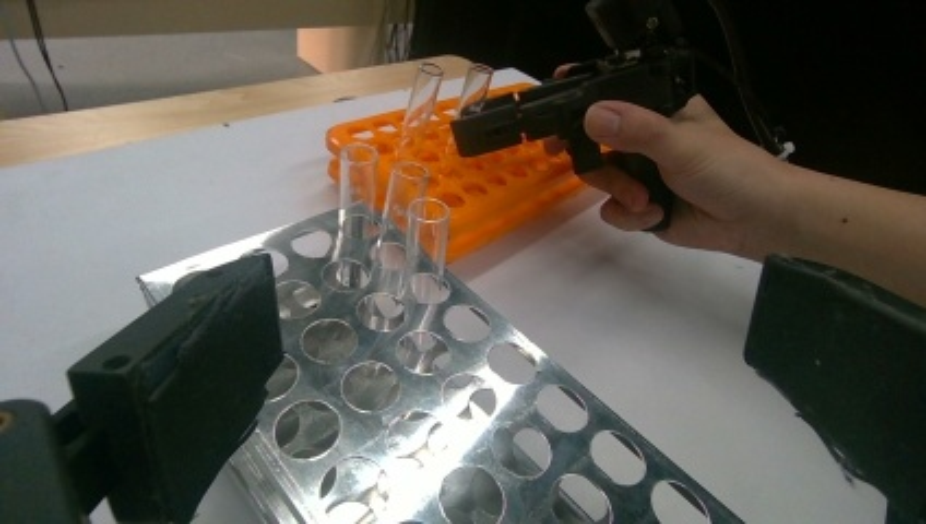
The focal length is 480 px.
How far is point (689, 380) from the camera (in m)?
0.286
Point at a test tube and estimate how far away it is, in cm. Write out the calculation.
Position in the image: (429, 212)
Endpoints: (428, 197), (428, 302)
Size in pixels = 302 − 197 = 105 px
Real size ≈ 4.3 cm
Depth = focal length × real size / size in pixels = 480 × 4.3 / 105 = 19.7 cm
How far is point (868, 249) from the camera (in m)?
0.250
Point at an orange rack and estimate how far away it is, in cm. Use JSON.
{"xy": [499, 186], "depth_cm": 31.5}
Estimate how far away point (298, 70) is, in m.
2.090
